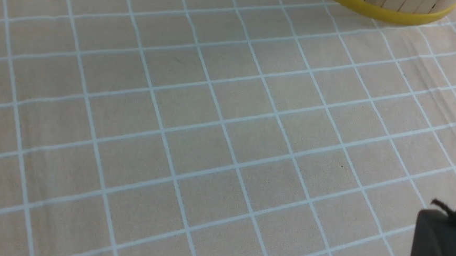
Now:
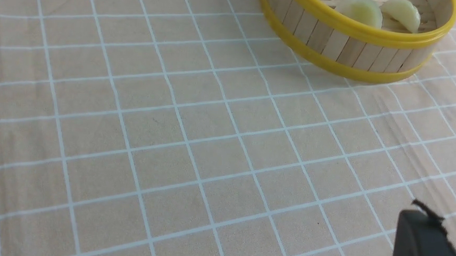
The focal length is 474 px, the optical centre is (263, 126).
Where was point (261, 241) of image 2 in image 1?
[284, 182]
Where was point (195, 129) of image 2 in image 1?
[217, 68]
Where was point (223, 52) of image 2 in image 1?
out of view
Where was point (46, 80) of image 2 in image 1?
[66, 16]
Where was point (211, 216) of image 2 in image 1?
[234, 157]
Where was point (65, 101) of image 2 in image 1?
[86, 37]
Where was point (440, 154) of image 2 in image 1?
out of view
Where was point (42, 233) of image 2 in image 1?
[67, 168]
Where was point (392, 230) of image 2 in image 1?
[417, 175]
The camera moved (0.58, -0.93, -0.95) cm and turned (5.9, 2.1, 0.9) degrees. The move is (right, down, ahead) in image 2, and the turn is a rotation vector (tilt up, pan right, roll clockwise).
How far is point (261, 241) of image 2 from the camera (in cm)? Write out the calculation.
In image 1: (284, 182)
Lens distortion: small
Without the rotation = (284, 182) rotated by (-5.9, -2.1, -0.9) degrees = (268, 232)
Disparity in y = 232 - 241 = -9 px, too small to triangulate
Estimated depth: about 37.8 cm
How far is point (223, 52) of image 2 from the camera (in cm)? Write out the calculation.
In image 1: out of view, so can't triangulate
Estimated depth: about 50.1 cm
